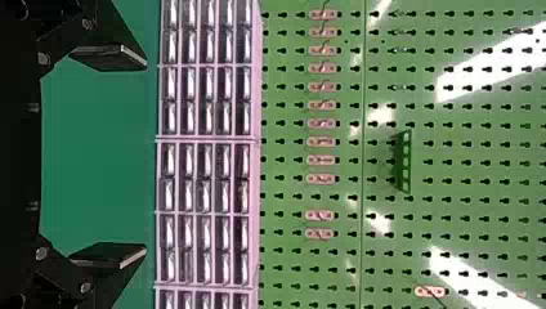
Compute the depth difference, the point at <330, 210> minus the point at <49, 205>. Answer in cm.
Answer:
Around 40.3 centimeters deeper.
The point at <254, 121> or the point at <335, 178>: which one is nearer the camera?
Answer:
The point at <254, 121>, it seems.
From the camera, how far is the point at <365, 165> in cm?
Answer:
It's 75.1 centimeters away.
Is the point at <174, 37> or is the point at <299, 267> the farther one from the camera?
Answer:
Probably the point at <299, 267>.
